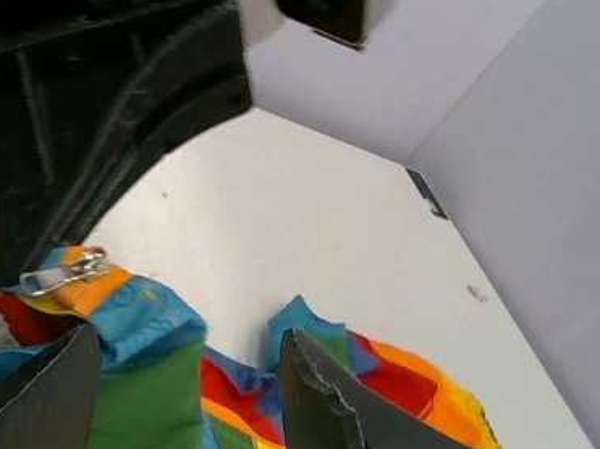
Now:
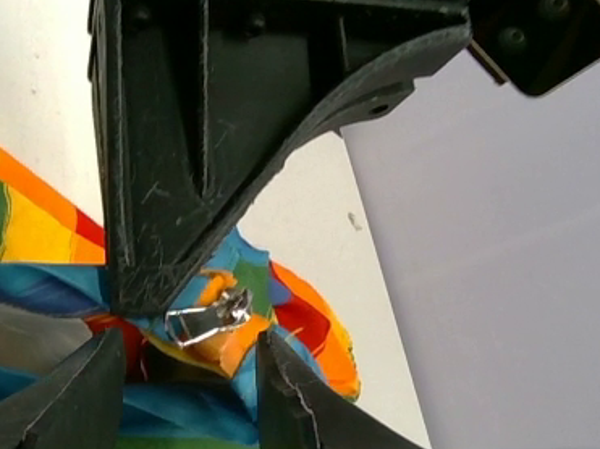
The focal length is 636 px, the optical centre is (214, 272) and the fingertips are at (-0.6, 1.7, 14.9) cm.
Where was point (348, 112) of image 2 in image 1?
[195, 104]
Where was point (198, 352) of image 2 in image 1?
[58, 301]
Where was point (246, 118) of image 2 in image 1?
[80, 126]
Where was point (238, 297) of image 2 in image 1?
[96, 256]
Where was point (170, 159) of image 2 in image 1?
[23, 168]
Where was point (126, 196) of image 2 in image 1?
out of view
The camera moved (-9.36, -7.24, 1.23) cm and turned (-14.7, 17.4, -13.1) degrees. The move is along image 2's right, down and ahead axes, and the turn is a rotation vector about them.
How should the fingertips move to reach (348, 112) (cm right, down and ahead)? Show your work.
In image 1: (195, 104)
Lens distortion: small
With the camera's turn undone = (195, 104) rotated by (14.7, -17.4, 13.1) degrees = (48, -126)
Shift in x = 48 - 348 = -300 px
Pixels from centre = 48 - 214 = -166 px
Depth = (focal length · move right - pixels from centre · move ahead) / shift = (636 · (-9.36) - (-166) · 1.23) / (-300) = (-5952.96 - (-204.18)) / (-300) = -5748.78 / (-300) = 19.2 cm
Right of the camera = (x - centre x) · depth / focal length = (348 - 214) · 19.2 / 636 = 4.0 cm
Down from the camera = (y - centre y) · depth / focal length = (112 - 272) · 19.2 / 636 = -4.8 cm
From the fingertips = (right, down, depth) - fingertips = (4.0, -4.8, 19.2) - (-0.6, 1.7, 14.9) = (4.6, -6.5, 4.3) cm
Between the fingers? no
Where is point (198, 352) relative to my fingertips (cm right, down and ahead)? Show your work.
In image 1: (58, 301)
Lens distortion: small
With the camera's turn undone = (58, 301) rotated by (14.7, -17.4, 13.1) degrees = (-162, 61)
Shift in x = -162 - 198 = -360 px
Pixels from centre = -162 - 214 = -376 px
Depth = (focal length · move right - pixels from centre · move ahead) / shift = (636 · (-9.36) - (-376) · 1.23) / (-360) = (-5952.96 - (-462.48)) / (-360) = -5490.48 / (-360) = 15.3 cm
Right of the camera = (x - centre x) · depth / focal length = (198 - 214) · 15.3 / 636 = -0.4 cm
Down from the camera = (y - centre y) · depth / focal length = (352 - 272) · 15.3 / 636 = 1.9 cm
From the fingertips = (right, down, depth) - fingertips = (-0.4, 1.9, 15.3) - (-0.6, 1.7, 14.9) = (0.2, 0.2, 0.4) cm
Between the fingers? yes
